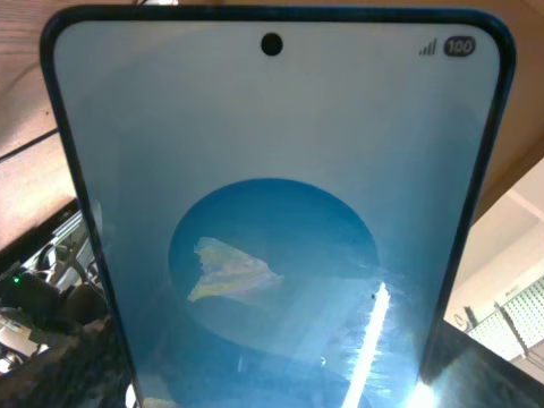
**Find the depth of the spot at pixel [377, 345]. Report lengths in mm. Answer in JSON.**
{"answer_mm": 88}

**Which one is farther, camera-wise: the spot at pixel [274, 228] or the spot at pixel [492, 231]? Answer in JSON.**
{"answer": "spot at pixel [492, 231]"}

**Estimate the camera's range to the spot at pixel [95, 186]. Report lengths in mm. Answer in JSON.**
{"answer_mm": 74}

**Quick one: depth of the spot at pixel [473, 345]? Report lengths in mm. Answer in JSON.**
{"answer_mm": 74}

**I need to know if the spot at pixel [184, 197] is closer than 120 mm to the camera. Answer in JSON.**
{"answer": true}

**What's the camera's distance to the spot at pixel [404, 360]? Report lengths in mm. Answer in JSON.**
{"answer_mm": 90}

